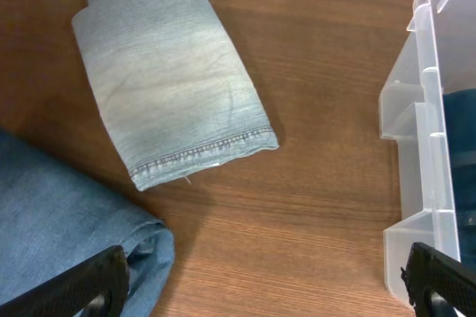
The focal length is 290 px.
does the blue garment located at (58, 218) fall within 30 cm of gripper tips
(A) Yes
(B) No
A
Does the light denim located at (183, 116) lie on the left-hand or right-hand side of the gripper?
(A) right
(B) left
B
Forward gap along the approach axis between gripper tips and the light denim located at (183, 116)?
(A) 10 cm
(B) 21 cm
B
